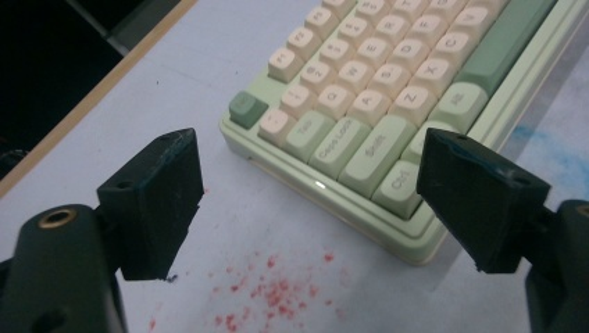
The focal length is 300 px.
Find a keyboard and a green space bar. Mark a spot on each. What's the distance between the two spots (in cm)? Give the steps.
Keyboard: at (389, 68), depth ≈ 15.7 cm
Green space bar: at (485, 70), depth ≈ 13.6 cm
Gap in the image plane ≈ 3.8 cm
Depth gap = 15.7 - 13.6 = 2.1 cm
Total distance = √(gap in the image plane² + depth gap²) = √(3.8² + 2.1²) = 4.3 cm
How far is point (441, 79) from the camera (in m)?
0.142
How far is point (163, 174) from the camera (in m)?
0.080
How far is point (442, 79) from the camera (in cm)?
14.2
